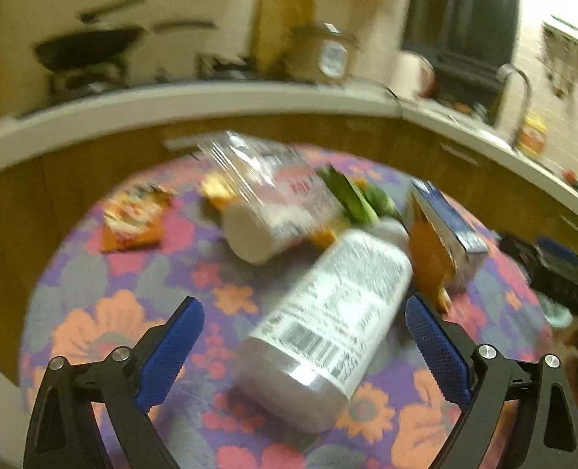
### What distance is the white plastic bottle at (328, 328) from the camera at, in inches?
4.5

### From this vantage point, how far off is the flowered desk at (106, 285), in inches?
7.5

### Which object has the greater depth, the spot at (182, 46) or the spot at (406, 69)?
spot at (406, 69)

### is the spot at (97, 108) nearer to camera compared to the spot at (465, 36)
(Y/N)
Y

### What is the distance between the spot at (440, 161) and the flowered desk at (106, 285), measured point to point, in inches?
38.3

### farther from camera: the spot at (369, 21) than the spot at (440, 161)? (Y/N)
Y

